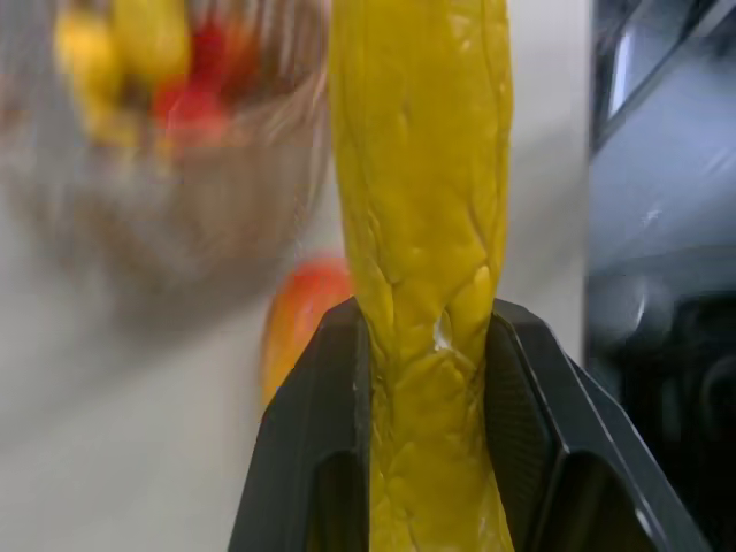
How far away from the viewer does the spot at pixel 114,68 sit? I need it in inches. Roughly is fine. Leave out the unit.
9

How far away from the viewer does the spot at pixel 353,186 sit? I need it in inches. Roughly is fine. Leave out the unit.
3

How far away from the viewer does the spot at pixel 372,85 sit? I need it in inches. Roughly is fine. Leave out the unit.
3

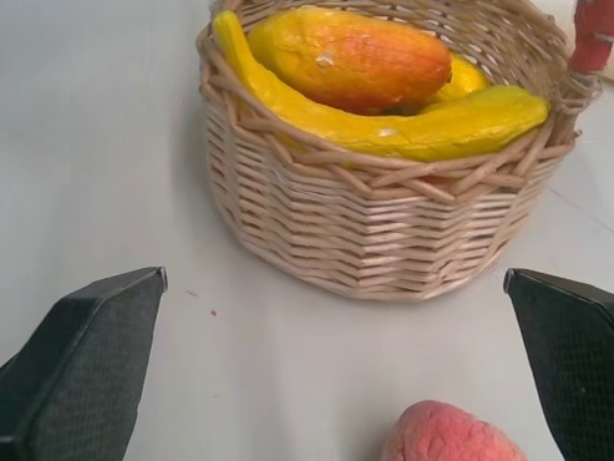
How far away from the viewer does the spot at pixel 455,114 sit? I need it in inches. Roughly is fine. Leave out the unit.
9

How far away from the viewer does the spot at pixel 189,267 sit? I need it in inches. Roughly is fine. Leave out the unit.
10

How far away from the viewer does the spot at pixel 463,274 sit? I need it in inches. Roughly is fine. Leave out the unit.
10

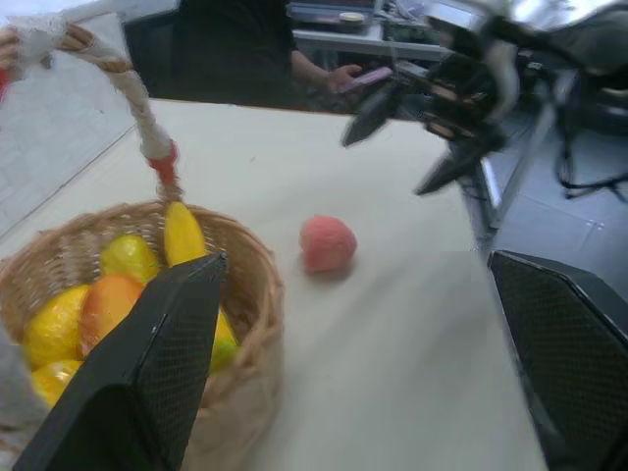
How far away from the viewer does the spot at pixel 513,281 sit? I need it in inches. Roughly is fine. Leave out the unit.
4

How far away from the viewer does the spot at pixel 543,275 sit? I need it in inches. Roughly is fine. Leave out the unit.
3

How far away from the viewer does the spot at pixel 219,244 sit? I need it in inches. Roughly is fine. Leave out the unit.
12

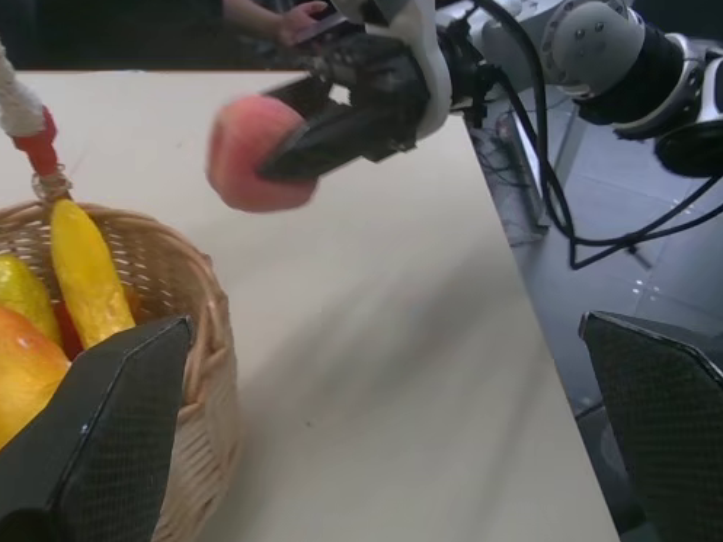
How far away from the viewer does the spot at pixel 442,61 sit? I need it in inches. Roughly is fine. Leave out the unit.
12

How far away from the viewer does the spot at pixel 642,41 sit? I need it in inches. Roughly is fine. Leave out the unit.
14

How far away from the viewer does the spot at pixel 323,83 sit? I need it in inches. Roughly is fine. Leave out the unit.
12

